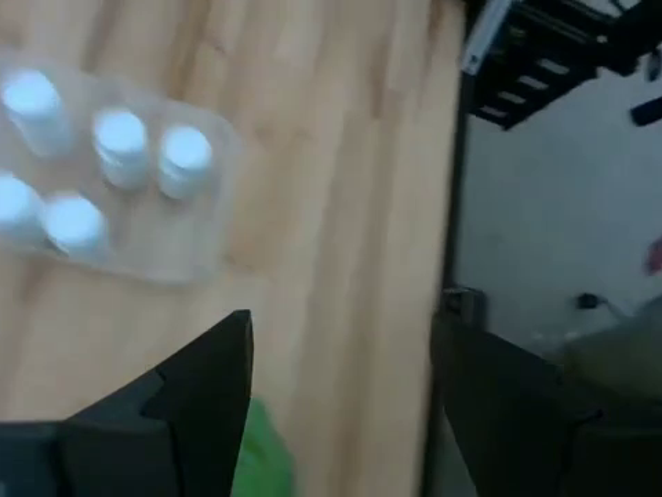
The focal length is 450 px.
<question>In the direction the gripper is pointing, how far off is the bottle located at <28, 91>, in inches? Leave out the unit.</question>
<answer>10.7</answer>
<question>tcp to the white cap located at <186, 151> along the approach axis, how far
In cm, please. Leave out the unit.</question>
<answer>27.3</answer>
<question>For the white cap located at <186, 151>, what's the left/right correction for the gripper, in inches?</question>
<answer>left by 4.2</answer>
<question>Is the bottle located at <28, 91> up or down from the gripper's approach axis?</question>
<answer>up</answer>
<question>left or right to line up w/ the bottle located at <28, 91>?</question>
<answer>left</answer>
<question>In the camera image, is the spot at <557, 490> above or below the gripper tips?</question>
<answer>below</answer>
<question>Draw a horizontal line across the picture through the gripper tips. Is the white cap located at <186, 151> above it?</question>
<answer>yes</answer>
